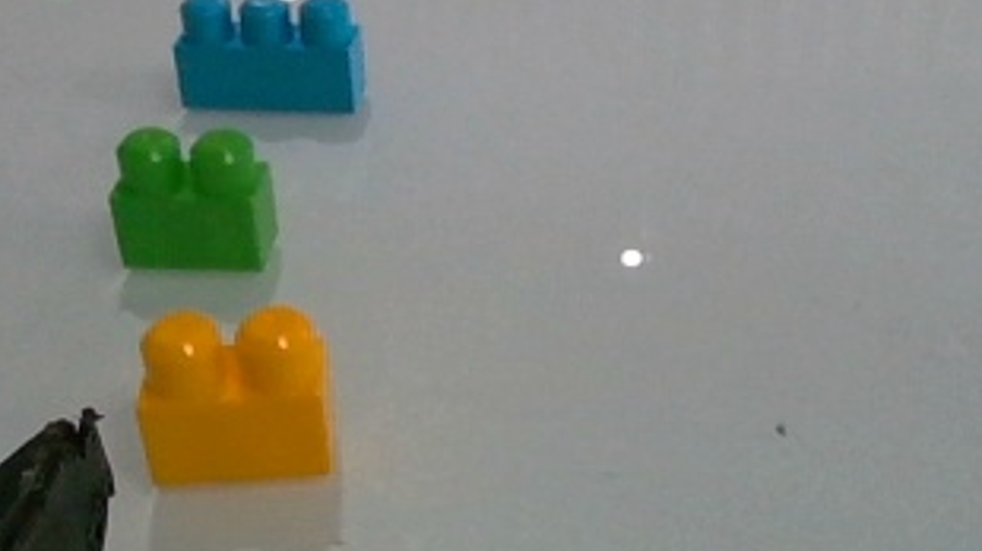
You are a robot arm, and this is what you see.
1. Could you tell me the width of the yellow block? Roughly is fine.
Approx. 7 centimeters
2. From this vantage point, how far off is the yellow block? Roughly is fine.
Approx. 43 centimeters
